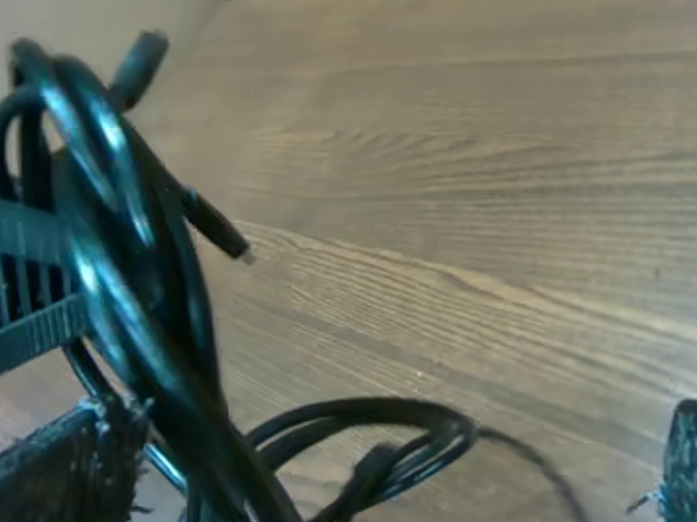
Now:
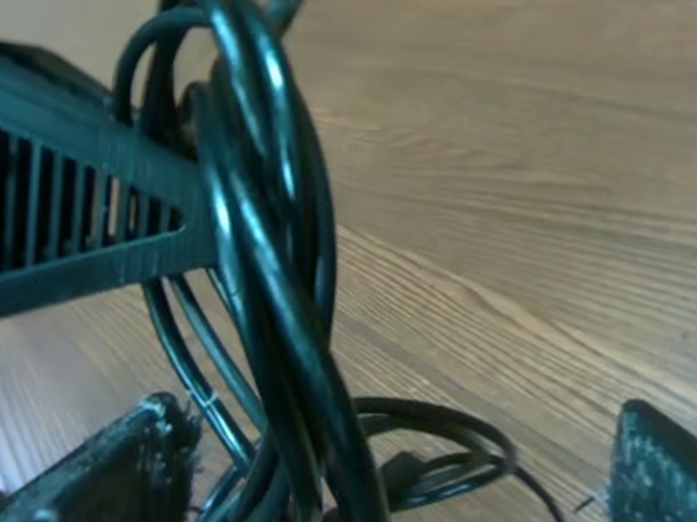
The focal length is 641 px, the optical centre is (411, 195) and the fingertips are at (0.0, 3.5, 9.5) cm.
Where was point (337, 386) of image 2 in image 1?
[218, 421]
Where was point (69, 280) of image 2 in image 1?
out of view
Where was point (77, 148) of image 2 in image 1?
out of view
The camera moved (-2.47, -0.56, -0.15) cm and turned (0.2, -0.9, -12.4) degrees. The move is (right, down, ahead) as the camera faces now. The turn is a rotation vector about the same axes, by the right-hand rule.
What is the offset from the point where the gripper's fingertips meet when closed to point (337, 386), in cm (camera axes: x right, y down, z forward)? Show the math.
In image 1: (218, 421)
Lens distortion: small
With the camera's turn undone = (218, 421) rotated by (-0.2, 0.9, 12.4) degrees = (185, 377)
Shift in x = 185 - 337 = -152 px
Pixels from centre = 185 - 411 = -226 px
Depth = (focal length × move right - pixels from centre × move ahead) / shift = (641 × (-2.47) - (-226) × (-0.15)) / (-152) = (-1583.27 - 33.9) / (-152) = -1617.17 / (-152) = 10.6 cm
Right of the camera = (x - centre x) × depth / focal length = (337 - 411) × 10.6 / 641 = -1.2 cm
Down from the camera = (y - centre y) × depth / focal length = (386 - 195) × 10.6 / 641 = 3.2 cm
From the fingertips = (right, down, depth) - fingertips = (-1.2, 3.2, 10.6) - (0.0, 3.5, 9.5) = (-1.2, -0.3, 1.1) cm
Is that point where the fingertips would close? maybe
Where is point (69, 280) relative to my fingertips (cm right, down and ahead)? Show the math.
In image 1: out of view, so can't triangulate
Depth by eye ≈ 14.1 cm
Right of the camera = (x - centre x) × depth / focal length = (69 - 411) × 14.1 / 641 = -7.5 cm
Down from the camera = (y - centre y) × depth / focal length = (280 - 195) × 14.1 / 641 = 1.9 cm
From the fingertips = (right, down, depth) - fingertips = (-7.5, 1.9, 14.1) - (0.0, 3.5, 9.5) = (-7.5, -1.6, 4.6) cm
Is that point where the fingertips would close? no
